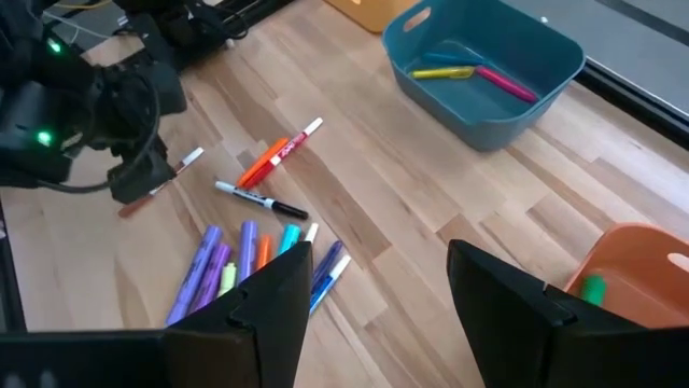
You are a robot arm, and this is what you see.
- State the lateral offset of the orange bin @ (x=635, y=269) with respect to the gripper tips. In metres, please. Just the number. Positive means left.
= -0.255
- Determine the axial distance between the fingertips and the orange bin @ (x=635, y=269). In metres, please. Just the number.
= 0.182
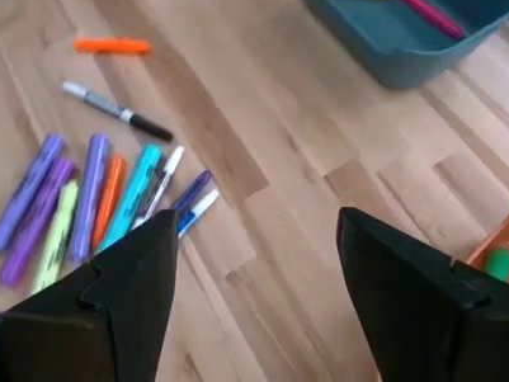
- State the lateral offset of the pink marker @ (x=433, y=13) with respect to the gripper tips. In metres, please. Just the number. Count left as positive.
= -0.213
- Determine the axial distance between the fingertips and the pink marker @ (x=433, y=13). In metres, please. Just the number.
= 0.365
